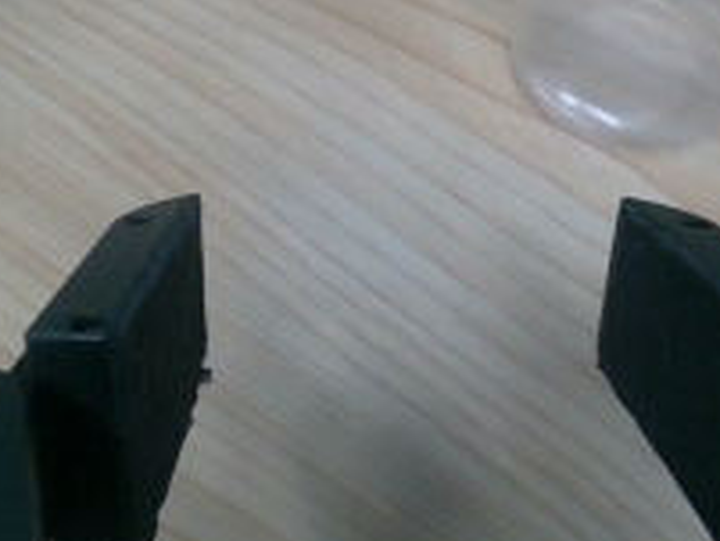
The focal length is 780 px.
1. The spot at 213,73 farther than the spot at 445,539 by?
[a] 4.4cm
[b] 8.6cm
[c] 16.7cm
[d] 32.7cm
a
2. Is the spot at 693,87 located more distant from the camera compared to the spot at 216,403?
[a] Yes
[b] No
a
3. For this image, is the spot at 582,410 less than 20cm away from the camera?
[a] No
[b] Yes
b
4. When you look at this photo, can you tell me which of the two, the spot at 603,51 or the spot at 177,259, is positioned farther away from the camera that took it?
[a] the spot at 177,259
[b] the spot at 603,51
b
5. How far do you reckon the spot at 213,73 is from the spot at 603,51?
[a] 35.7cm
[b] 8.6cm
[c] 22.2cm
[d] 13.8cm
b
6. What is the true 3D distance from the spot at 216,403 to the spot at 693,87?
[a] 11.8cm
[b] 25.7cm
a
